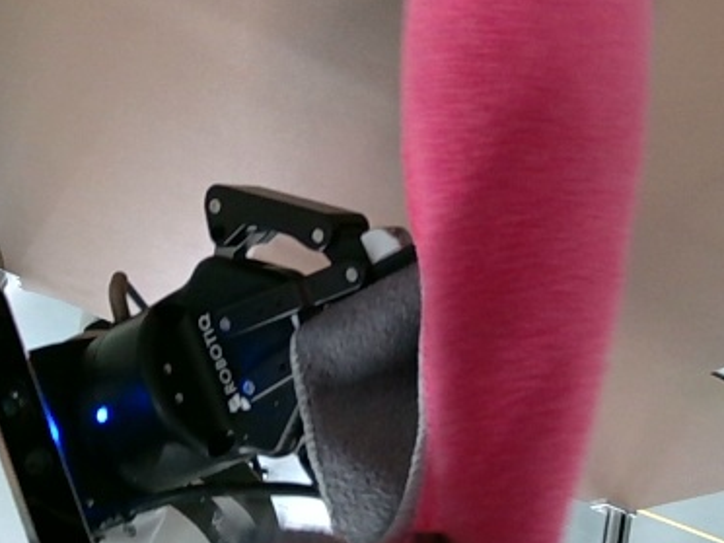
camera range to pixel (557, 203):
15.9 centimeters
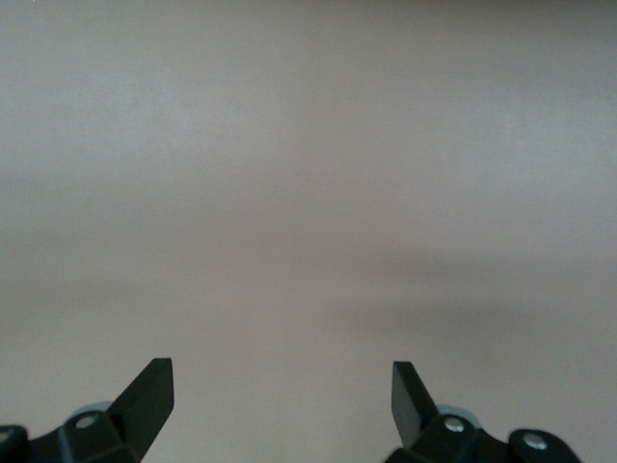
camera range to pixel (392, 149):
53.6 centimeters
